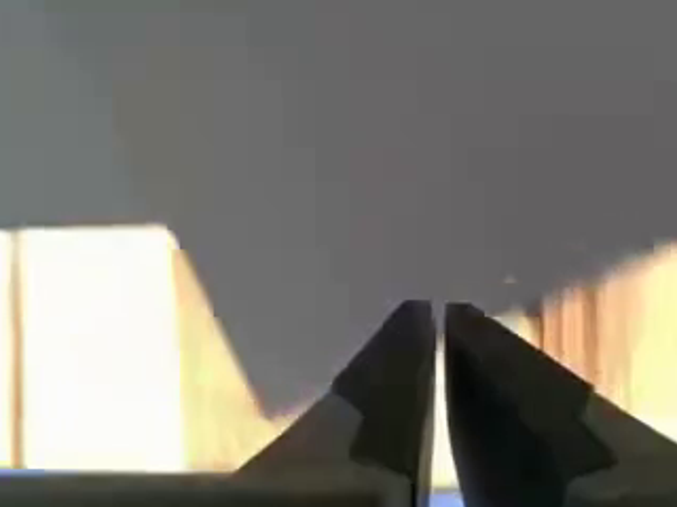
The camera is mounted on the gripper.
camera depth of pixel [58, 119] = 19.4 centimeters
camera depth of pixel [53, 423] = 20.6 centimeters
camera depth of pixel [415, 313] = 10.1 centimeters
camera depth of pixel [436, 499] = 17.0 centimeters
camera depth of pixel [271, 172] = 17.6 centimeters
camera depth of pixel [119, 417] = 19.8 centimeters
